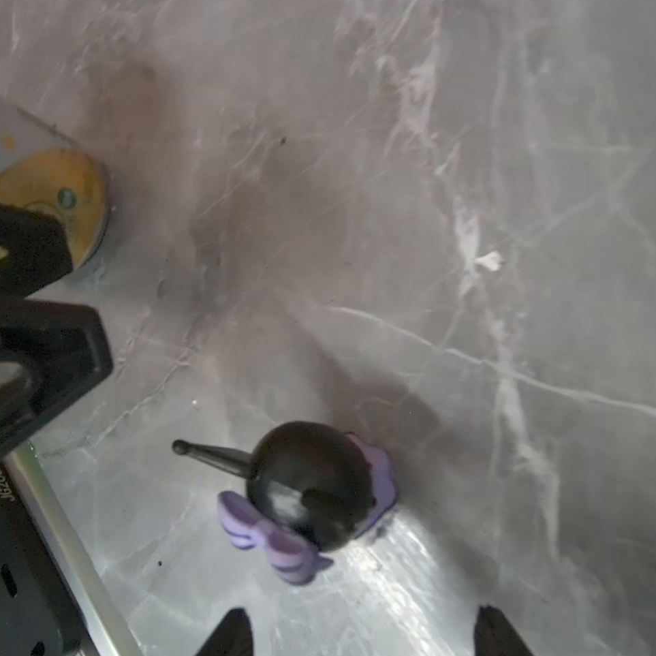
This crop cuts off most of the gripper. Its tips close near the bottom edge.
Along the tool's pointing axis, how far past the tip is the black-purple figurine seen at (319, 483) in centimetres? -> 3.0
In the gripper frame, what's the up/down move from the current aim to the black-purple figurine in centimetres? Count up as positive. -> 1.3
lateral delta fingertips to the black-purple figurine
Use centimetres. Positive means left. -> 1.2
